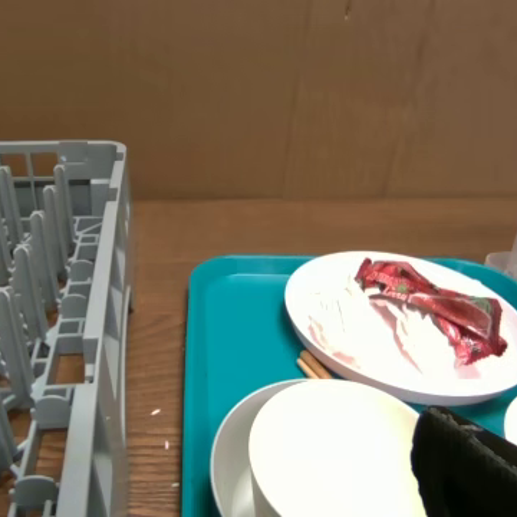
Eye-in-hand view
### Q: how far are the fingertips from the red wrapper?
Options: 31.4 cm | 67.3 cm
31.4 cm

